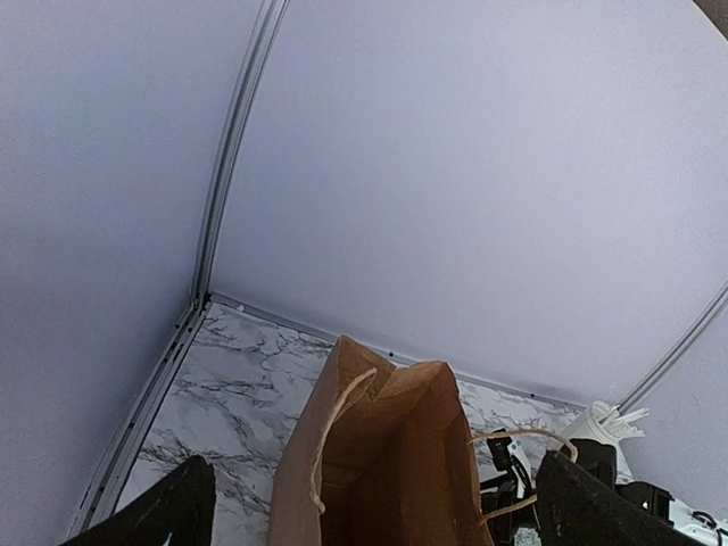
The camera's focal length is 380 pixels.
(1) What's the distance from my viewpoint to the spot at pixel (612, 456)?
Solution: 34.9 cm
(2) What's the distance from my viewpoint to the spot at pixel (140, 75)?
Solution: 25.3 cm
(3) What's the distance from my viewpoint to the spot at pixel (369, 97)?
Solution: 55.2 cm
